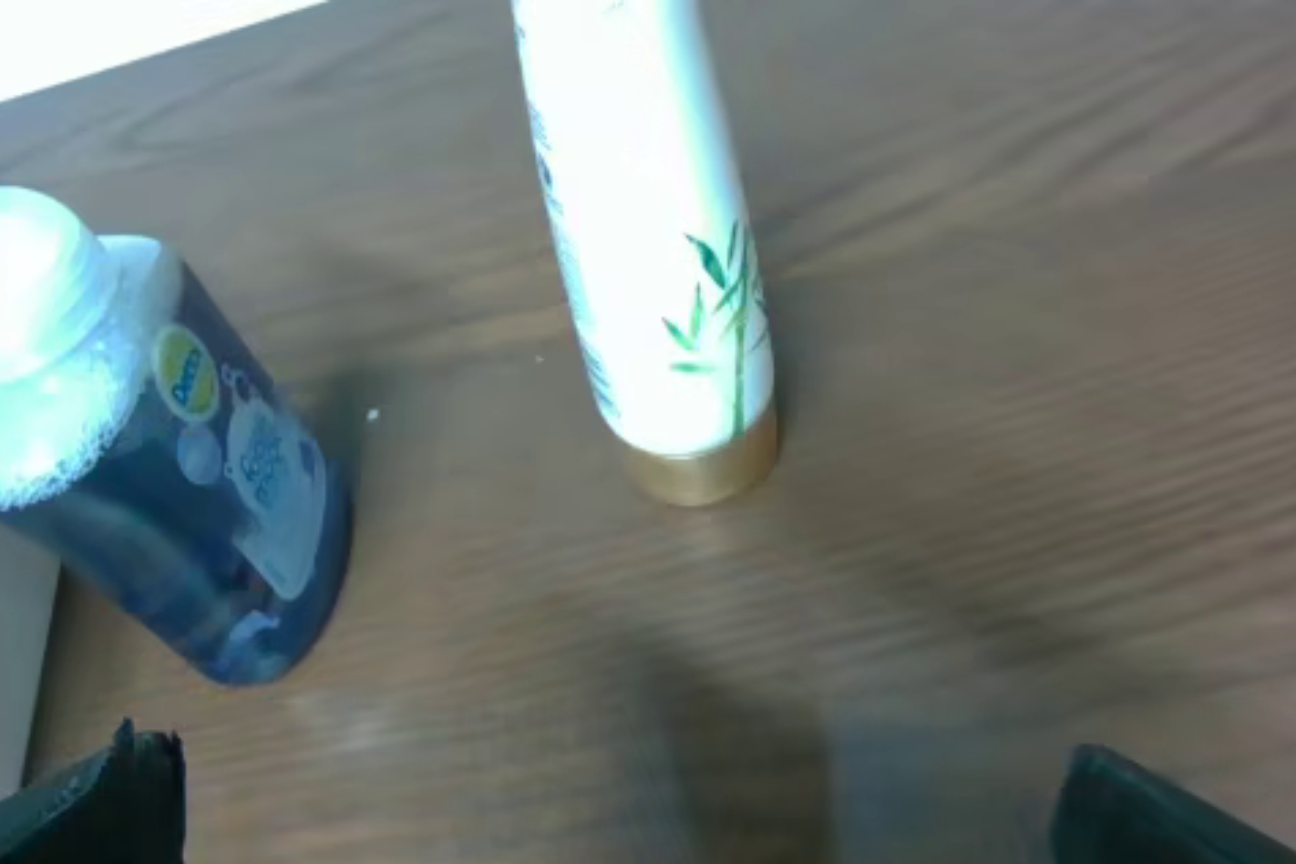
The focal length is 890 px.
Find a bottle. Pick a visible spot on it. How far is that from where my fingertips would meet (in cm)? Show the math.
Where the fingertips would meet: at (613, 814), depth ≈ 9.5 cm
Bottle: at (638, 176), depth ≈ 17.2 cm
Ahead = object depth − fingertip depth = 17.2 − 9.5 = 7.7 cm
Right of the fingertips ≈ 0.5 cm
Down from the fingertips ≈ -9.5 cm
Total distance = √(ahead² + right² + down²) = √(7.7² + 0.5² + (-9.5)²) = 12.2 cm
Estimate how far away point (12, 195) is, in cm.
18.1
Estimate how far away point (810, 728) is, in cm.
20.8
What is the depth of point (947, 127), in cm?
32.8
